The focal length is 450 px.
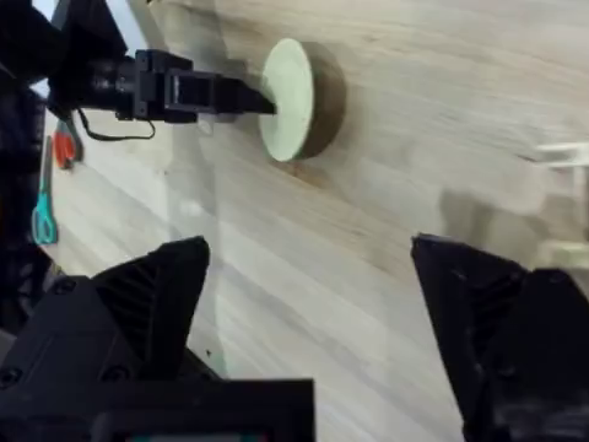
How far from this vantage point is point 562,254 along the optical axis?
302mm

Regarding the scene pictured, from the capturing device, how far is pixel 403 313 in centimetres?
40.2

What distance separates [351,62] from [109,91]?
241 millimetres

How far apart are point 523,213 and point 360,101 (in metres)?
0.170

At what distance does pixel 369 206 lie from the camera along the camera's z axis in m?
0.412

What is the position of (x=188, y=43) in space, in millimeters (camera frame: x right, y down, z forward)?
(-130, -218, 552)

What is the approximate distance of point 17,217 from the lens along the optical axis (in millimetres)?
1221

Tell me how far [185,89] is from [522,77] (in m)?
0.284

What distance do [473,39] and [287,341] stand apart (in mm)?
347

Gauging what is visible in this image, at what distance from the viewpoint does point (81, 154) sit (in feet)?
2.478

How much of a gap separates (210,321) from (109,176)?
29.4 cm

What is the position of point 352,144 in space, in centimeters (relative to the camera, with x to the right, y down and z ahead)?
(5.5, -7.2, 41.7)

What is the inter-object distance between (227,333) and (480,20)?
43.3 centimetres

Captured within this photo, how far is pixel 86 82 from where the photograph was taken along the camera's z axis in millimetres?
453

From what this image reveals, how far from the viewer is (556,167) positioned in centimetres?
31.1

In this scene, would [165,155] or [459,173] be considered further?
[165,155]

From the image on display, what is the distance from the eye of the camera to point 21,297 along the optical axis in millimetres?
1341

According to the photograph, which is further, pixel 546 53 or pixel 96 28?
pixel 96 28

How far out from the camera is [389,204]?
0.399 m

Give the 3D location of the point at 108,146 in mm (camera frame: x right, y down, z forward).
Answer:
(-286, -115, 699)

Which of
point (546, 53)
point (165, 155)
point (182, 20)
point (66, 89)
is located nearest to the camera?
point (546, 53)

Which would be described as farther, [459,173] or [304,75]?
[304,75]

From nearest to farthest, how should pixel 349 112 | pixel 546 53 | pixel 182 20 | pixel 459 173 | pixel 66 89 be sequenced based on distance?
1. pixel 546 53
2. pixel 459 173
3. pixel 349 112
4. pixel 66 89
5. pixel 182 20
